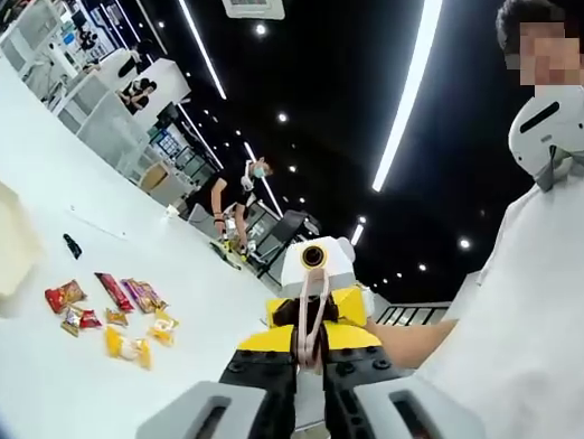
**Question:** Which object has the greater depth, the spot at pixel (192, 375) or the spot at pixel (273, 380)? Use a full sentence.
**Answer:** Between the spot at pixel (192, 375) and the spot at pixel (273, 380), the greater distance from the camera belongs to the spot at pixel (192, 375).

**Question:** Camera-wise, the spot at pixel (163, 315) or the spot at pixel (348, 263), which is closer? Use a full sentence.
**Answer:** Between the spot at pixel (348, 263) and the spot at pixel (163, 315), the nearer to the camera turns out to be the spot at pixel (348, 263).

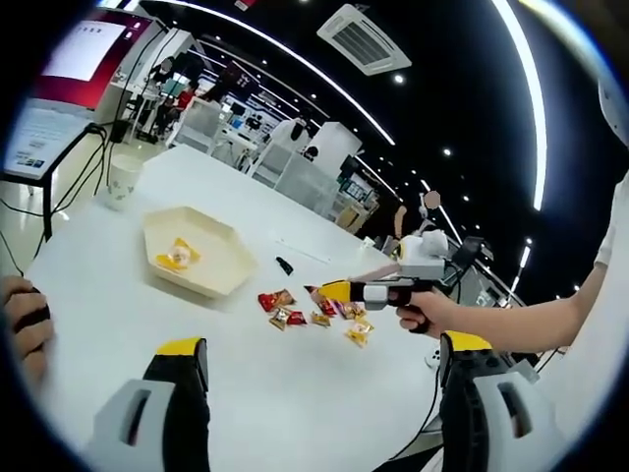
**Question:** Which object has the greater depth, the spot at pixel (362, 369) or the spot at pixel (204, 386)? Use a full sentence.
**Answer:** Between the spot at pixel (362, 369) and the spot at pixel (204, 386), the greater distance from the camera belongs to the spot at pixel (362, 369).

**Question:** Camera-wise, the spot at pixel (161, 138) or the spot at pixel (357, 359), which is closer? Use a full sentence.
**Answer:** Between the spot at pixel (357, 359) and the spot at pixel (161, 138), the nearer to the camera turns out to be the spot at pixel (357, 359).

